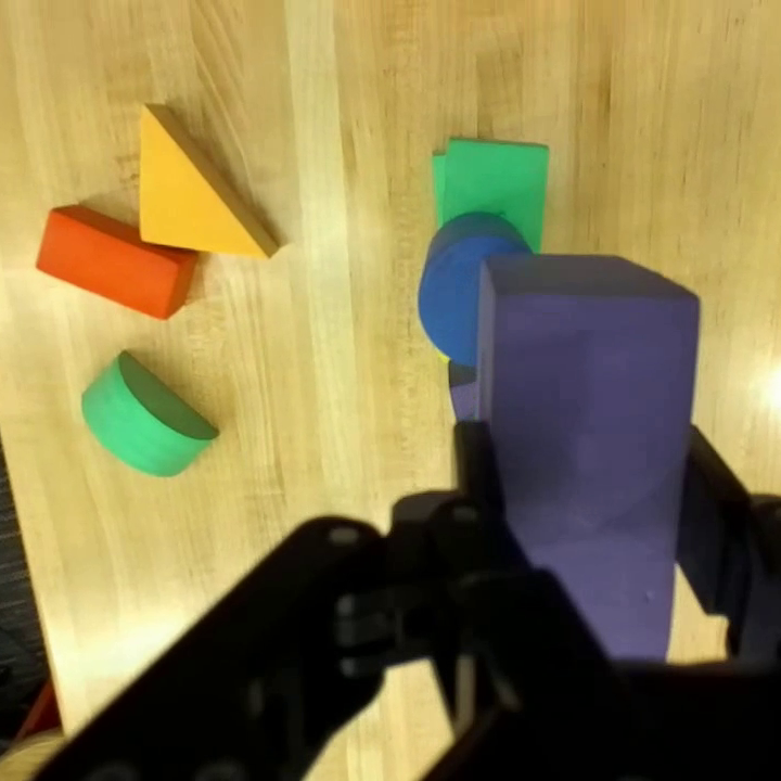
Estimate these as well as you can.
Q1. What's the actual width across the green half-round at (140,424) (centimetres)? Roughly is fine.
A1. 5cm

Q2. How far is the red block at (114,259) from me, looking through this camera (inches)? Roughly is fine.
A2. 18in

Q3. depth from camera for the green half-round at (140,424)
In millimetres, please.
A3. 475mm

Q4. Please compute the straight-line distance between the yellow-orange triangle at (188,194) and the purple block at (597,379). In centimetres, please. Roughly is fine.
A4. 35cm

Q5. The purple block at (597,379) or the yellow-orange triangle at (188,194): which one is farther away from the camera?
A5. The yellow-orange triangle

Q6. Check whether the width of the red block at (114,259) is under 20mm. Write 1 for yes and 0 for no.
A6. 0

